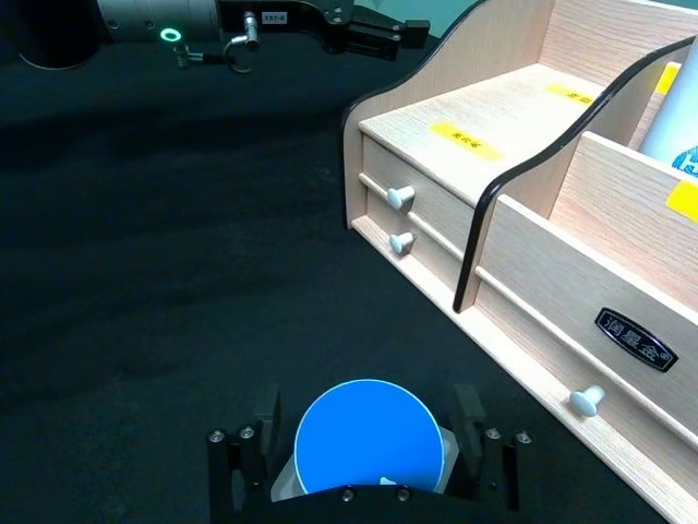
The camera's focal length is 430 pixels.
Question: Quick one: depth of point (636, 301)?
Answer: roughly 6.3 in

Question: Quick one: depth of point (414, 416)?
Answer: roughly 6.3 in

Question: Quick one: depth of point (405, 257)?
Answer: roughly 11.5 in

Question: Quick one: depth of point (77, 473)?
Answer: roughly 8.0 in

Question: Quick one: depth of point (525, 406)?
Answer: roughly 8.7 in

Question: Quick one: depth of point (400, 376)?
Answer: roughly 9.3 in

